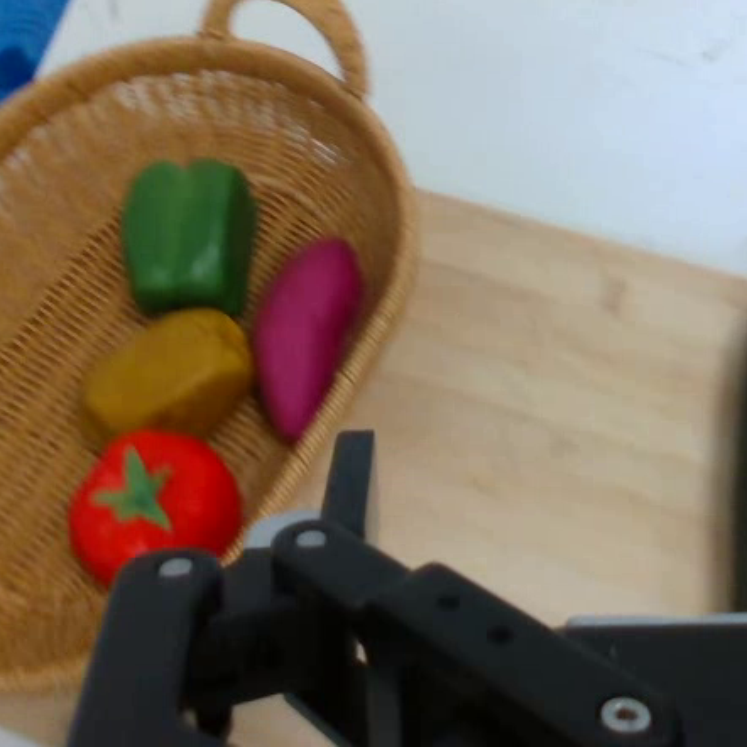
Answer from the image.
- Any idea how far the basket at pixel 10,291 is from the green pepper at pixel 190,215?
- I get 13.3 centimeters.
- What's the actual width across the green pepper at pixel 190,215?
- Close to 6.9 centimeters.
